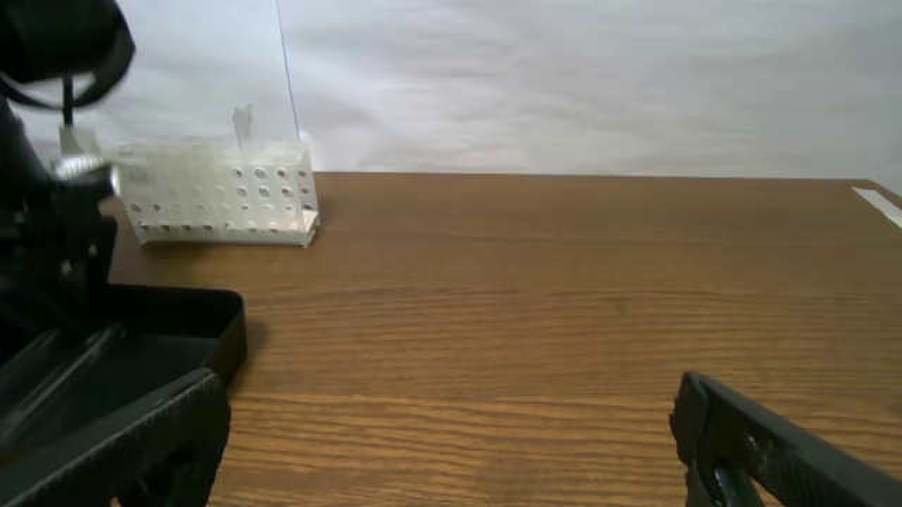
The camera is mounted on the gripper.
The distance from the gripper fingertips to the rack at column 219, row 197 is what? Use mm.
426
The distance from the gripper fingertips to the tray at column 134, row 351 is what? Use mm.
337
